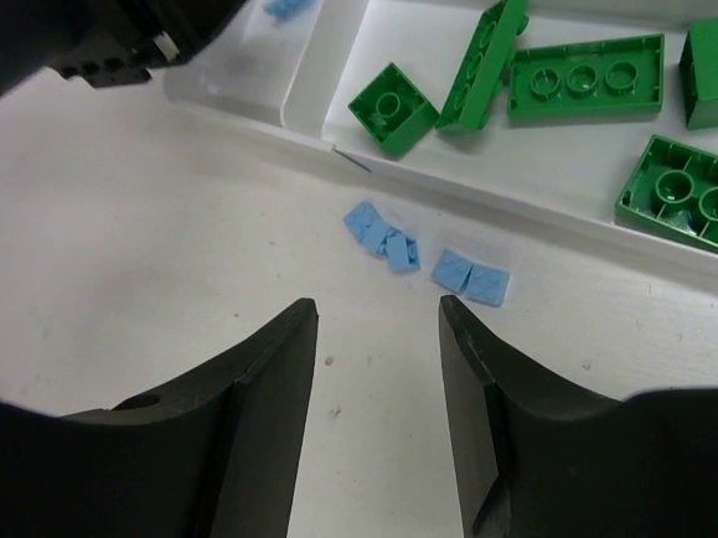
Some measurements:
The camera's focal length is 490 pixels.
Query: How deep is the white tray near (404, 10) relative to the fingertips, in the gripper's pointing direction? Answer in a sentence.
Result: The axial distance from the jaws to the white tray near (404, 10) is 192 mm.
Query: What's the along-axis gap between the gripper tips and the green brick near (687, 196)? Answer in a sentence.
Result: The axial distance from the jaws to the green brick near (687, 196) is 49 mm.
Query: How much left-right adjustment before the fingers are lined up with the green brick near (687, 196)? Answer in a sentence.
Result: To be in line with the green brick near (687, 196), the fingertips should slide 115 mm right.
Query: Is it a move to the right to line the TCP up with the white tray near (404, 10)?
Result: Yes
